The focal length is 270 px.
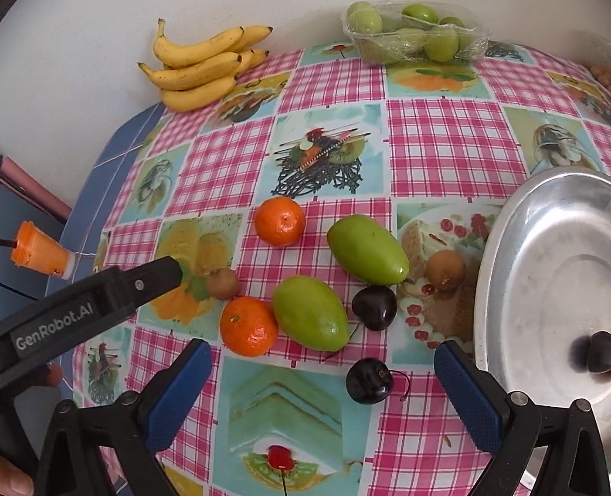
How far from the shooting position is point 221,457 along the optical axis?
6.00 inches

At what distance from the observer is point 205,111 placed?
364 millimetres

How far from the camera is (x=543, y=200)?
130 millimetres

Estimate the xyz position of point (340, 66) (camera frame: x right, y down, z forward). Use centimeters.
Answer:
(4.3, -24.7, 30.1)

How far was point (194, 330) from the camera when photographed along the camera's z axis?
207mm

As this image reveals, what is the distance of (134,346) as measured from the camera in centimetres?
22.5

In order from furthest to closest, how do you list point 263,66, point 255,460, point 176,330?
point 263,66 → point 176,330 → point 255,460

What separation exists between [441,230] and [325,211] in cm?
9.0

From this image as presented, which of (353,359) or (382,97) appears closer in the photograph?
(353,359)

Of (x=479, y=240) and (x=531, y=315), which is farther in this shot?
(x=479, y=240)

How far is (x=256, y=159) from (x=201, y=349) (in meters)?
0.21

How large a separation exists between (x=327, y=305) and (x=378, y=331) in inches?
1.43

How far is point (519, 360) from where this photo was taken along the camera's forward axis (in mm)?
117

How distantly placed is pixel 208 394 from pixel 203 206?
0.18 meters

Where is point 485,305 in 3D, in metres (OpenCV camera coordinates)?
(0.094, 0.029, 0.114)

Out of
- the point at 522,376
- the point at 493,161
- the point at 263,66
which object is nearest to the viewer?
the point at 522,376

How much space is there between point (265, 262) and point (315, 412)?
0.12 m

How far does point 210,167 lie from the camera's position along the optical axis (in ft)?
0.94

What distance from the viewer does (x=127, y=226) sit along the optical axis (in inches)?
12.17

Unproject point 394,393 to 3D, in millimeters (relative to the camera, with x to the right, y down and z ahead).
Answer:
(53, 89, 140)

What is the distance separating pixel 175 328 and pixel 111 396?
141mm

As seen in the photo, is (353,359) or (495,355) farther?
(353,359)

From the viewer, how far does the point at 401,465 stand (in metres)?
0.12
